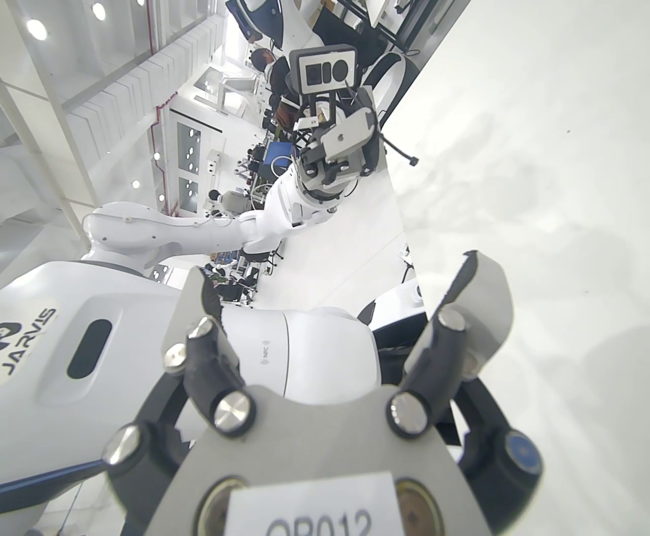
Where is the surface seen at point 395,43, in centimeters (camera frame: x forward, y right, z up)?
(185.1, 54.5, 172.4)

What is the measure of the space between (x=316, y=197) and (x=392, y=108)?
1466 mm

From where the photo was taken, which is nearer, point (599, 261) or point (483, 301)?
point (483, 301)

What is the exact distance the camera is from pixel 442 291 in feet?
0.883

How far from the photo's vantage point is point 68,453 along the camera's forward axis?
9.87 inches

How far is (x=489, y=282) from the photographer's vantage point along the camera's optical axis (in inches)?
3.37

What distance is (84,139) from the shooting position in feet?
12.555

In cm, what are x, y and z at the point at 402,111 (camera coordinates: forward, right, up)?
(45.6, 15.0, 28.9)

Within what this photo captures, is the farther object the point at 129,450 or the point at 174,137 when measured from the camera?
the point at 174,137

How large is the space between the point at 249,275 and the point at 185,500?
17.558 ft

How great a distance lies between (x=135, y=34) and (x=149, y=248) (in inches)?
242.63

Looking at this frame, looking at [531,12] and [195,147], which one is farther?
[195,147]

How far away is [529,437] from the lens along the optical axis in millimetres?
170

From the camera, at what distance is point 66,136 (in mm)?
3389

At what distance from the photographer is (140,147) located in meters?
5.015

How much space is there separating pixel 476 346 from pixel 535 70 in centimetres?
32.8

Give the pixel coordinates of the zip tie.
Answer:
(401, 153)

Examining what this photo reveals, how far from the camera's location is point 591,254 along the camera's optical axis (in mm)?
168
